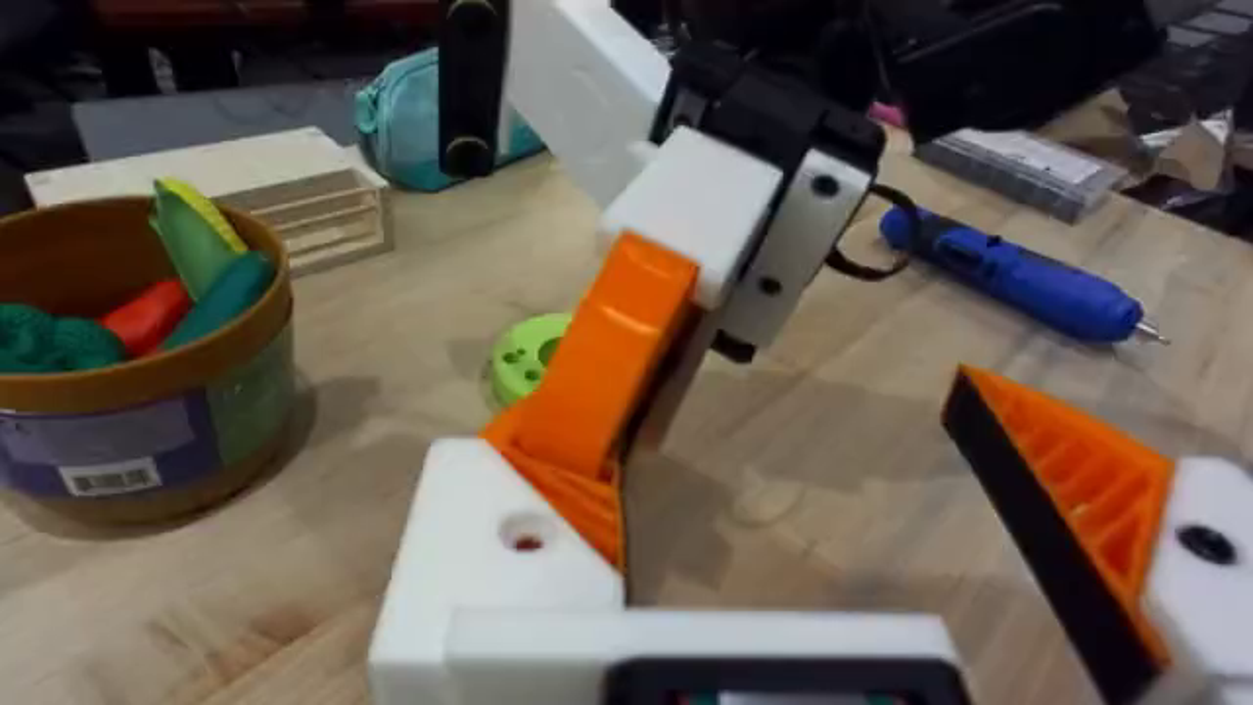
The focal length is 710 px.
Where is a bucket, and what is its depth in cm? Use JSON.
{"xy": [136, 373], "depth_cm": 25.8}
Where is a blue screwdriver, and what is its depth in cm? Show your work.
Pixel: (1009, 275)
Edge pixels: (998, 299), (1024, 247)
Apparent span = sqrt((1024 - 998)^2 + (299 - 247)^2) = 58 px
Real span: about 4.5 cm
Distance from the camera = focal length * real span / apparent span = 710 * 4.5 / 58 = 55.1 cm
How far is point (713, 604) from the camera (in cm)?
32.8
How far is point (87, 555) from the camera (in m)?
0.304
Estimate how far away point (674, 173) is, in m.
0.183
